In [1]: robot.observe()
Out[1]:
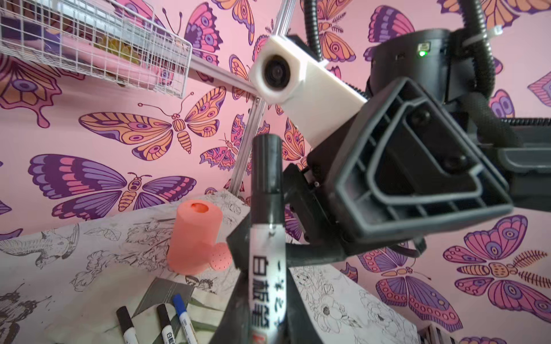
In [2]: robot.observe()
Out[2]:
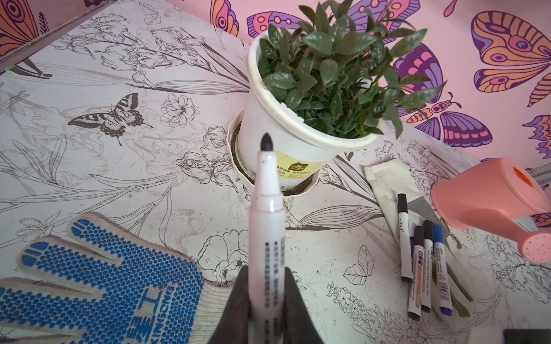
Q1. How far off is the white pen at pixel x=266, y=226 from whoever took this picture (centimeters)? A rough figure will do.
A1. 6

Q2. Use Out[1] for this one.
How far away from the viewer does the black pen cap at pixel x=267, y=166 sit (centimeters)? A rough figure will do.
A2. 8

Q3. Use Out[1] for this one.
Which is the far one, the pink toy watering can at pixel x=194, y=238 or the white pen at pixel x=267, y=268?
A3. pink toy watering can

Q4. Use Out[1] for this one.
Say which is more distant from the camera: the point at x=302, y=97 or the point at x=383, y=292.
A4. point at x=383, y=292

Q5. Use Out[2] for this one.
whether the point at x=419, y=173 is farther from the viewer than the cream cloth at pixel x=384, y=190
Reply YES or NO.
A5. YES

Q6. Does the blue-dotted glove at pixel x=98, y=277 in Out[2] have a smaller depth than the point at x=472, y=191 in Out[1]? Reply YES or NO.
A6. NO

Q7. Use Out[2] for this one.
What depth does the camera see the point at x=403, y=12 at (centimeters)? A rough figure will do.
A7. 37

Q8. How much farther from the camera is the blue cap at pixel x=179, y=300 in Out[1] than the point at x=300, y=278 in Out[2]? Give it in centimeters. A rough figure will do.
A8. 8

